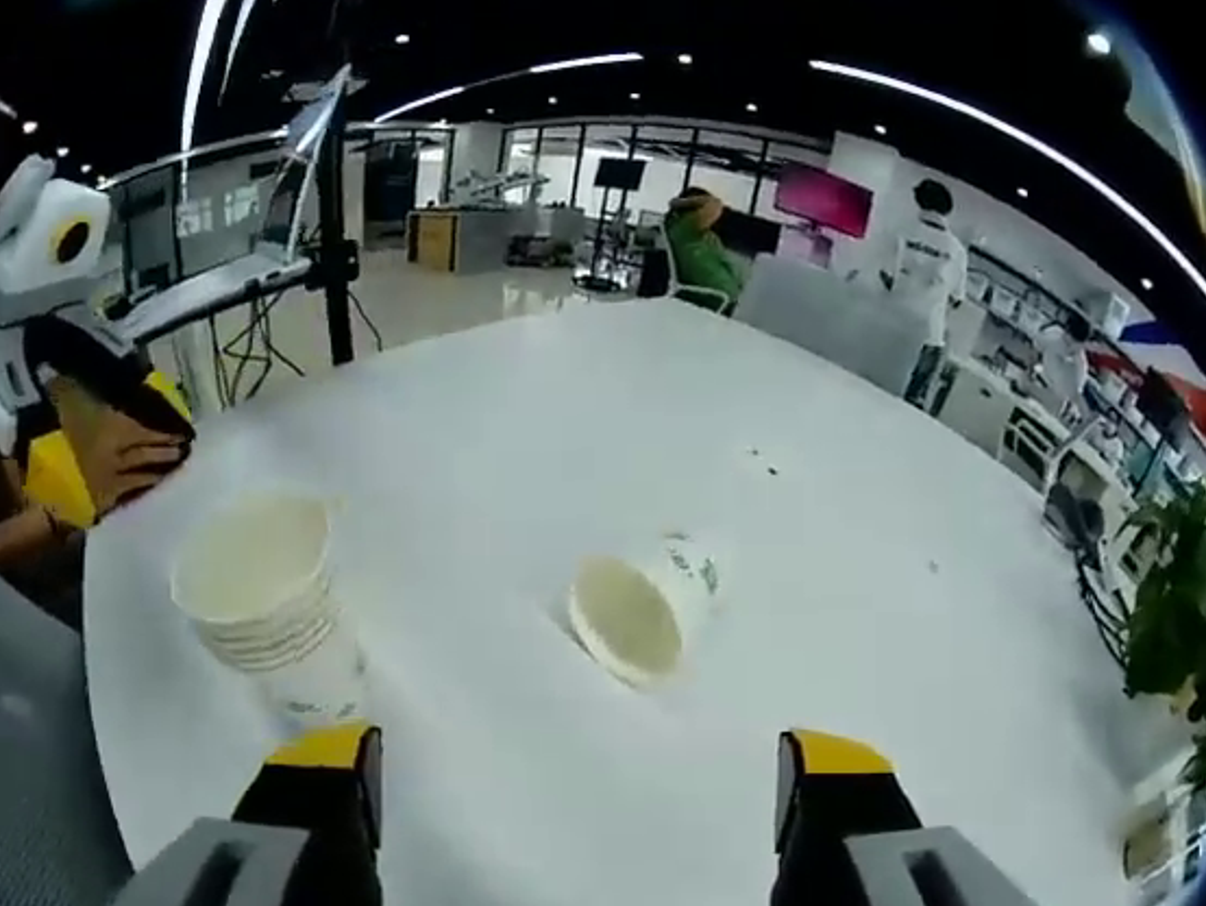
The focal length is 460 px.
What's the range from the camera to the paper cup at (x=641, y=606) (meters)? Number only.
0.222
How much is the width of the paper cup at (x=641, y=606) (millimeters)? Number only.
69
